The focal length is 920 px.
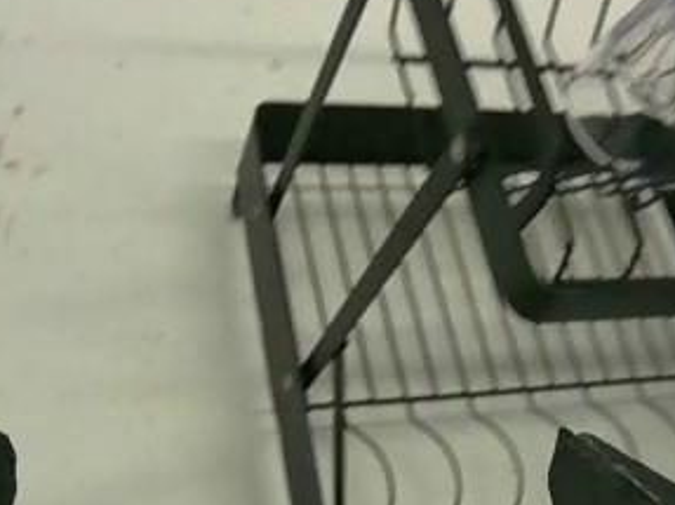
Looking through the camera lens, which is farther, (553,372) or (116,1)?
(116,1)

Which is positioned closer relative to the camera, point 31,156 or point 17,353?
point 17,353

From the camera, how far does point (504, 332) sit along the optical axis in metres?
0.531

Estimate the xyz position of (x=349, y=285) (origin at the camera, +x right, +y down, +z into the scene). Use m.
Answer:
(0.007, 0.020, 0.523)

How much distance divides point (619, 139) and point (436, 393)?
0.647 feet

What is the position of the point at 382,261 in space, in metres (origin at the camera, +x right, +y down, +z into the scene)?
(0.016, 0.004, 0.331)

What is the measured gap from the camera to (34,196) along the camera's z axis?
50.4 cm

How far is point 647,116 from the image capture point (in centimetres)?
33.4

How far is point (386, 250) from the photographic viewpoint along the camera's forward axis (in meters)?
0.326

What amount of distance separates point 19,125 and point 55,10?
9.2 centimetres

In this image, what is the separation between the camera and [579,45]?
0.690 m

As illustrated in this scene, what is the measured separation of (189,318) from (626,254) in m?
0.285

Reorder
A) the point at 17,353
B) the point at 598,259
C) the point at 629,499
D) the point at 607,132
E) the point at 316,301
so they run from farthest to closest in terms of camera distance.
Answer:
the point at 598,259, the point at 316,301, the point at 17,353, the point at 607,132, the point at 629,499

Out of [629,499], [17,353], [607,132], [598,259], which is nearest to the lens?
[629,499]

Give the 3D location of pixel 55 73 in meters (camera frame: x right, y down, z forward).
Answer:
(-0.167, -0.105, 0.552)

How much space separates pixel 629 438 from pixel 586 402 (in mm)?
31

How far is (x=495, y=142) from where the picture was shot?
0.886ft

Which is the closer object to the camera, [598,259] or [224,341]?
[224,341]

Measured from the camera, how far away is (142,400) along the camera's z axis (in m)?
0.459

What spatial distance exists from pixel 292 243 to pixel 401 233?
0.220 meters

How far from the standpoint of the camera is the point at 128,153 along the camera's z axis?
1.756 ft

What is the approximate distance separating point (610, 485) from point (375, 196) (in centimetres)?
44.6

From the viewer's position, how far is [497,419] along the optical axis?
49.6 cm
